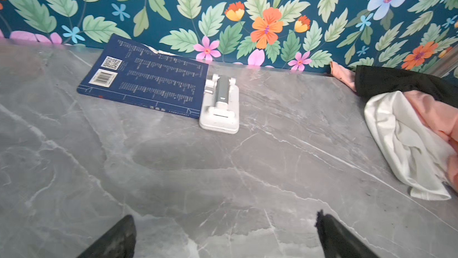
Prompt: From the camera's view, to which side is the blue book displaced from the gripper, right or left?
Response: left

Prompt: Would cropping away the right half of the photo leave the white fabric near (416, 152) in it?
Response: no

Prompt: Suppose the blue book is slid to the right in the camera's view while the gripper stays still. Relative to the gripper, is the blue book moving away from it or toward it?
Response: toward it

